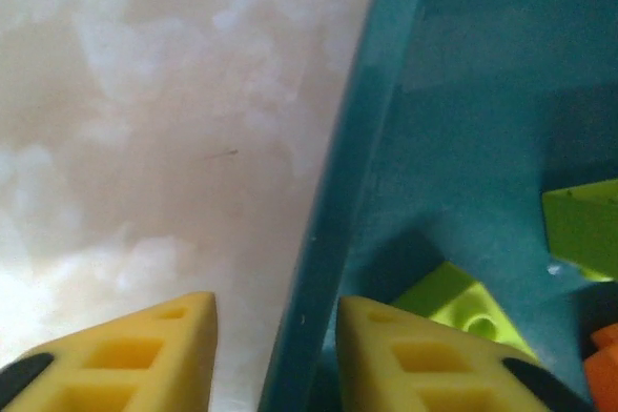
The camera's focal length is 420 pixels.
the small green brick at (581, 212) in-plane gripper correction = right 78 millimeters, up 14 millimeters
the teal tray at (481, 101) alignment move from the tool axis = right 58 millimeters, up 36 millimeters
